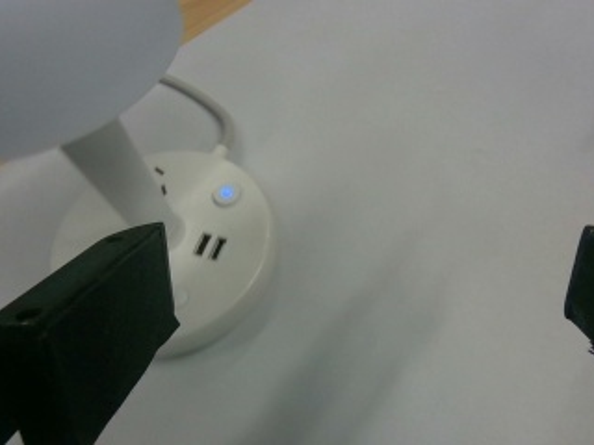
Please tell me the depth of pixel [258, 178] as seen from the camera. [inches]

10.8 in

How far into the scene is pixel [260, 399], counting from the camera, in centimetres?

20.5 cm

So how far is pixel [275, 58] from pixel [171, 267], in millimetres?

205 mm

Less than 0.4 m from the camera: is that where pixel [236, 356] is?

yes

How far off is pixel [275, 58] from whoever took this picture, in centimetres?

33.4 cm

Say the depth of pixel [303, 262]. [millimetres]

242 mm

